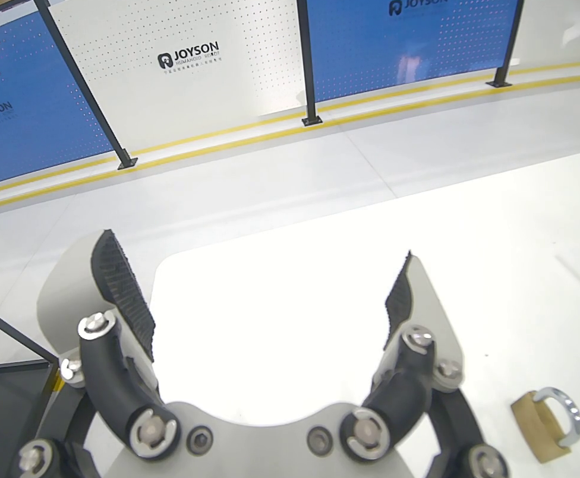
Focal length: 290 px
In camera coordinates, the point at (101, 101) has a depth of 6.4 ft.
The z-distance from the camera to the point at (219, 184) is 5.9 ft.
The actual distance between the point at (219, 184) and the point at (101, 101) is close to 3.8 ft.
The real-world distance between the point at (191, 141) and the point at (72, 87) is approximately 3.0 ft.
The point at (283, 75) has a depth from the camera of 6.7 ft.
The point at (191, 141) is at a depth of 7.5 ft.
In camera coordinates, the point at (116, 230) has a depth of 5.3 ft.
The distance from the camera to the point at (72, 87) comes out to 6.1 ft.
